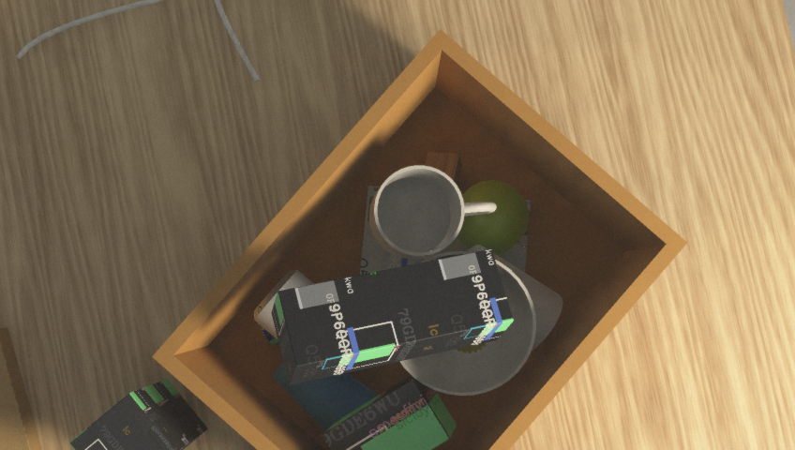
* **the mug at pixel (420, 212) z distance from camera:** 1.3 m
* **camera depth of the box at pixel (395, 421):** 1.3 m
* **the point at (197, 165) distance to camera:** 1.4 m
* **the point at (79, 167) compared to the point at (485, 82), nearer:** the point at (485, 82)
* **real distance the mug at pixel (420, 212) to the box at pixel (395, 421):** 0.2 m
